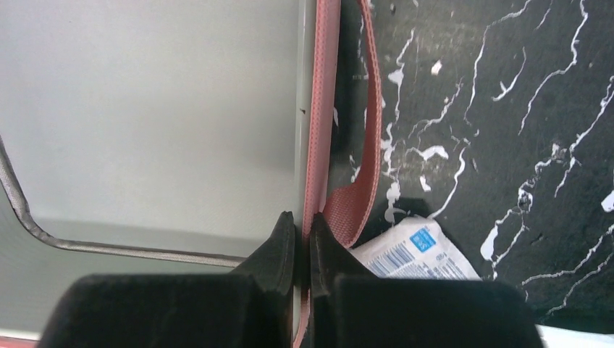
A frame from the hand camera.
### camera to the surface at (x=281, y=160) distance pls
19.1 cm

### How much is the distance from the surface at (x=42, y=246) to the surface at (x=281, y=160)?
19.5 cm

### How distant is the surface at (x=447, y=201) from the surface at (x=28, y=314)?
26.7 cm

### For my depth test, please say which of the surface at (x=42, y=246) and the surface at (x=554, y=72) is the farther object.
The surface at (x=42, y=246)

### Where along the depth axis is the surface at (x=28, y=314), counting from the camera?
19.0 cm

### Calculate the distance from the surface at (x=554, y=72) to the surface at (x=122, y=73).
23.6 cm

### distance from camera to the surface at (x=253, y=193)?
20.2 cm

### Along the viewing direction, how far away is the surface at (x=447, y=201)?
19.7 cm

